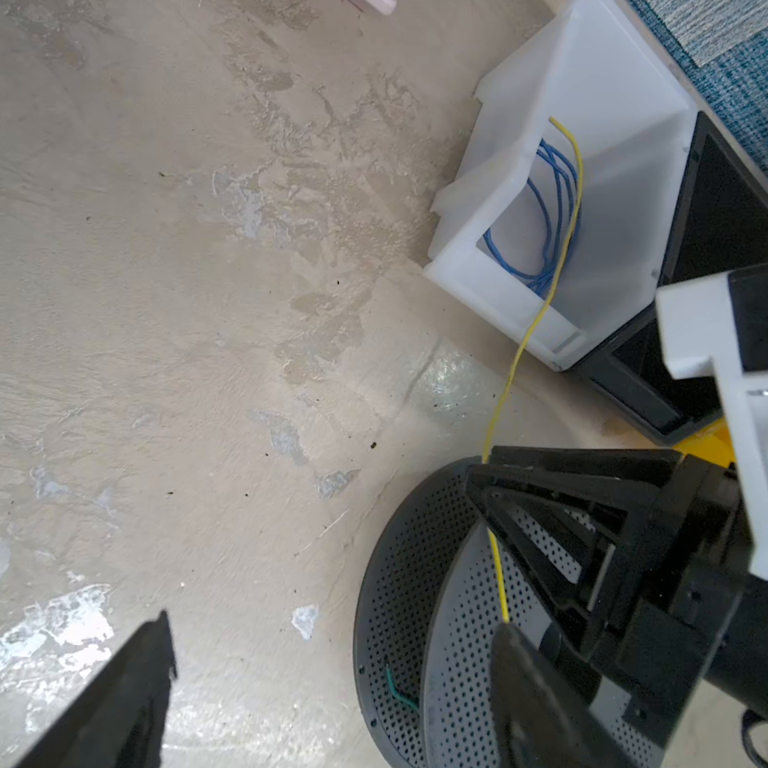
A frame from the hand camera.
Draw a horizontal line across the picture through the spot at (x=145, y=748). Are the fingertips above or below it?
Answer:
above
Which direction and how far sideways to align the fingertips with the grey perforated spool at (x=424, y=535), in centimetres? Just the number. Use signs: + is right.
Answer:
6.1
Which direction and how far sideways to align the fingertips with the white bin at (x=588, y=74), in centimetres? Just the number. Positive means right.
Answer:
17.6
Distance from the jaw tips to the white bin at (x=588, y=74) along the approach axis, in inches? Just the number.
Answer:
12.1
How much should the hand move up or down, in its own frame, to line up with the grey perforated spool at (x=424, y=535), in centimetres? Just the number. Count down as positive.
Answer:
13.1
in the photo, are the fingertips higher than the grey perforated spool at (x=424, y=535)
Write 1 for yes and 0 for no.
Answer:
0
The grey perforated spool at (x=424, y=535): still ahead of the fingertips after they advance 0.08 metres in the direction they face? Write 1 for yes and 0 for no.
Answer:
1
